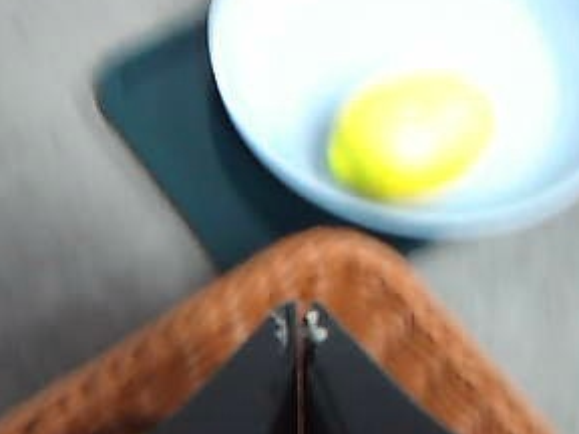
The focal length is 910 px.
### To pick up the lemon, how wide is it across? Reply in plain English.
In reality, the lemon is 7.2 cm wide.

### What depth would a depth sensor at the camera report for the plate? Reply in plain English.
The camera sees the plate at a depth of 48.0 cm.

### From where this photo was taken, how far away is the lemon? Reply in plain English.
As far as I can tell, the lemon is 38.0 cm from the camera.

